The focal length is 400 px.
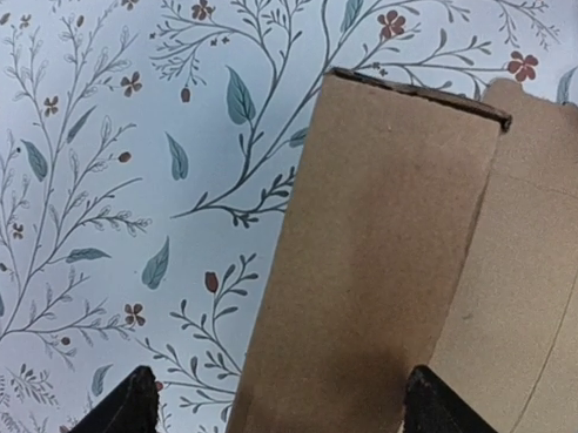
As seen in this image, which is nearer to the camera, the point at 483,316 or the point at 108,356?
the point at 483,316

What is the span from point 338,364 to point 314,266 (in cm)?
2.8

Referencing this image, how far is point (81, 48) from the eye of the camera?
0.211 meters

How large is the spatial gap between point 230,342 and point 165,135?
0.117 meters

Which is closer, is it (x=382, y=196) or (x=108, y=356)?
(x=382, y=196)

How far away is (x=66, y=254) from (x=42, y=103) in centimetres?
9.8

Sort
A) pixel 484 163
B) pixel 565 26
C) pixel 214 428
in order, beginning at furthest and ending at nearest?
pixel 214 428
pixel 565 26
pixel 484 163

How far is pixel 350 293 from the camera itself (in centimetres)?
10.2

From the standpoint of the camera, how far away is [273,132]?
0.198 m

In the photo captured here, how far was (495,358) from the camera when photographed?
18.7 centimetres

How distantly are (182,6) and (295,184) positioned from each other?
0.158m

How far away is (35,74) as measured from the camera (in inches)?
8.58

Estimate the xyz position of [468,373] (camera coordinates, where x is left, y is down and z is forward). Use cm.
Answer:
(-9.5, 8.6, 19.0)

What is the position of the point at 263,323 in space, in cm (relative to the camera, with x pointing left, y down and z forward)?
(0.7, 2.9, 10.6)

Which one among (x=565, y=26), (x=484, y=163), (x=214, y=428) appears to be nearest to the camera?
(x=484, y=163)

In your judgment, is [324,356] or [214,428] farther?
[214,428]

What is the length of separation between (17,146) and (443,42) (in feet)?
0.884

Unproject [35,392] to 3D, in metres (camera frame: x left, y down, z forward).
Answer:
(0.185, 0.135, 0.238)

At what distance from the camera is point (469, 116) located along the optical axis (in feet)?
0.304

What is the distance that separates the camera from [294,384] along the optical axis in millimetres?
106

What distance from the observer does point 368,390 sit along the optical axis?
103mm

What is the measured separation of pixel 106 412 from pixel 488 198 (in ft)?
0.599

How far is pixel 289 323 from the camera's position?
0.345ft
